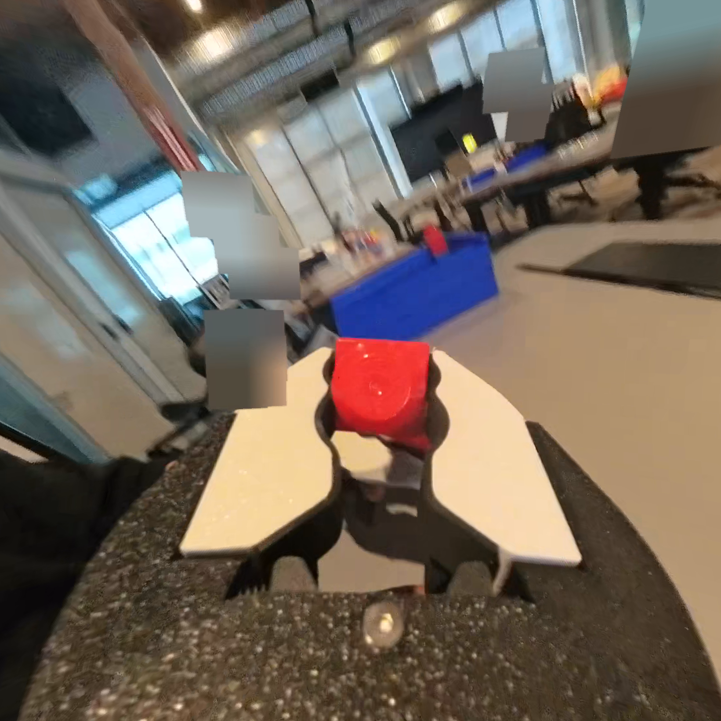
What depth would a depth sensor at the camera report for pixel (46,234)? Roughly is fine. Tell me briefly.
Answer:
304 cm from the camera.
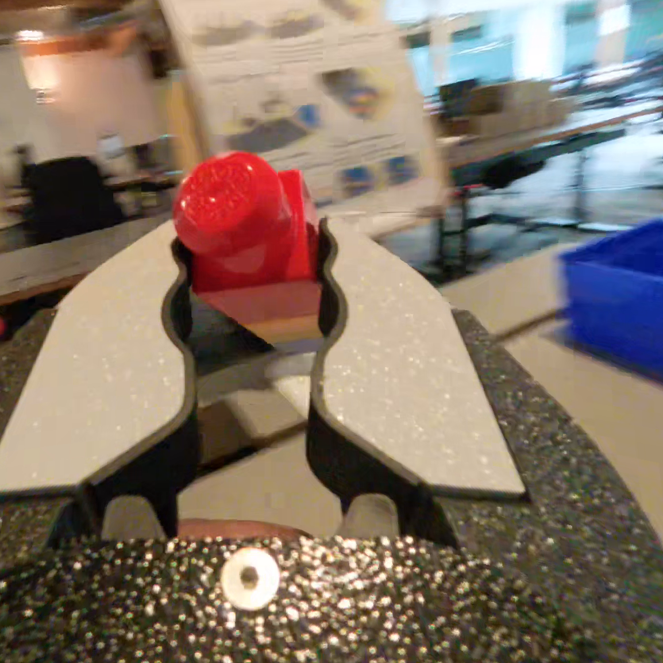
What depth would a depth sensor at the camera report for pixel (518,502)? Roughly is fine. Tell me briefly.
Answer:
7 cm from the camera.
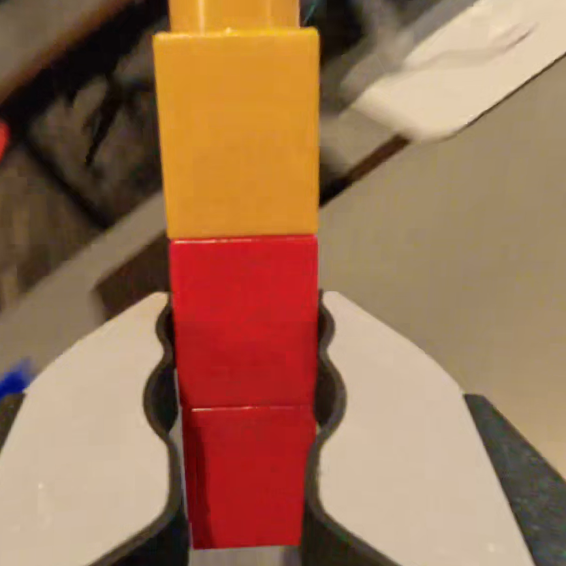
What depth would a depth sensor at the camera report for pixel (378,347)? Roughly is fine. Tell me briefly.
Answer:
11 cm from the camera.
